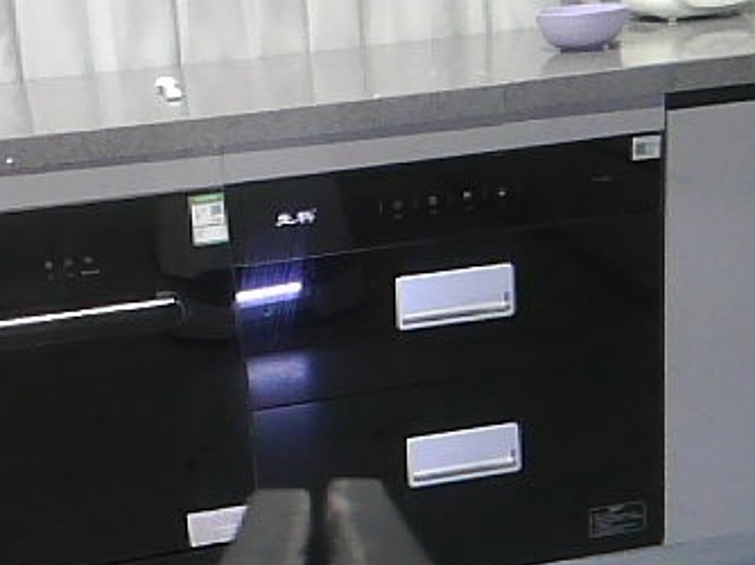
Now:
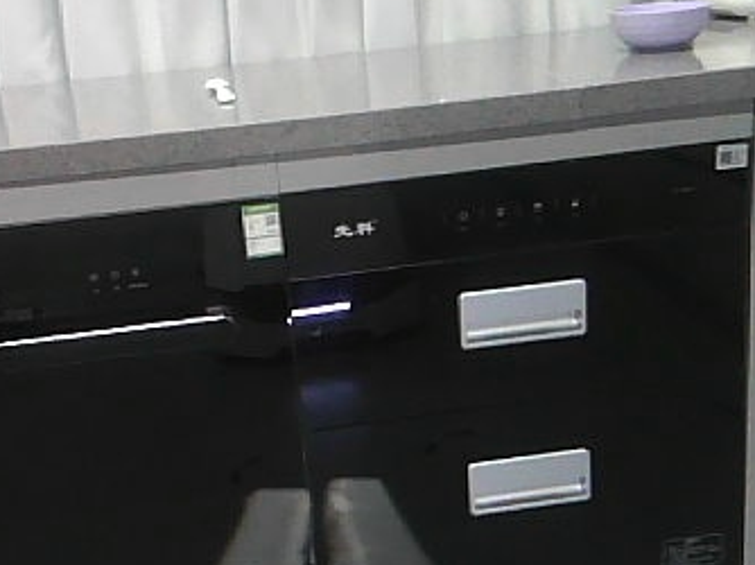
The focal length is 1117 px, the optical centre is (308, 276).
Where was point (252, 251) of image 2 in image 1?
[198, 239]
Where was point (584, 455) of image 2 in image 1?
[513, 429]
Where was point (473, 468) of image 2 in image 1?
[411, 443]
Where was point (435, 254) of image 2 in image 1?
[373, 240]
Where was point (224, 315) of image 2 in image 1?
[174, 299]
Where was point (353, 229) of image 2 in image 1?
[295, 217]
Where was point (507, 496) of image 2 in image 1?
[443, 468]
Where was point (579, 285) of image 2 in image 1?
[507, 269]
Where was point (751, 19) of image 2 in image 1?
[671, 20]
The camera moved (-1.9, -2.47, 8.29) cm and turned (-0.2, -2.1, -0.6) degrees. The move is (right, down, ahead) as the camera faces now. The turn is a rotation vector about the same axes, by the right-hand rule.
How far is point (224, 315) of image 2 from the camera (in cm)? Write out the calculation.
Match in image 1: (174, 299)
Lens distortion: small
Without the rotation = (174, 299) rotated by (0.2, 2.1, 0.6) degrees = (215, 294)
Parallax in y = 294 - 315 = -21 px
Pixels from centre = 294 - 276 = 18 px
Depth = (focal length * move down - pixels from centre * move ahead) / parallax = (1117 * (-2.47) - 18 * 8.29) / (-21) = (-2758.99 - 149.22) / (-21) = -2908.21 / (-21) = 138.5 cm
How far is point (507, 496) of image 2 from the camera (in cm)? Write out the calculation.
Match in image 1: (443, 468)
Lens distortion: small
Without the rotation = (443, 468) rotated by (0.2, 2.1, 0.6) degrees = (483, 467)
Parallax in y = 467 - 496 = -29 px
Pixels from centre = 467 - 276 = 191 px
Depth = (focal length * move down - pixels from centre * move ahead) / parallax = (1117 * (-2.47) - 191 * 8.29) / (-29) = (-2758.99 - 1583.39) / (-29) = -4342.38 / (-29) = 149.7 cm
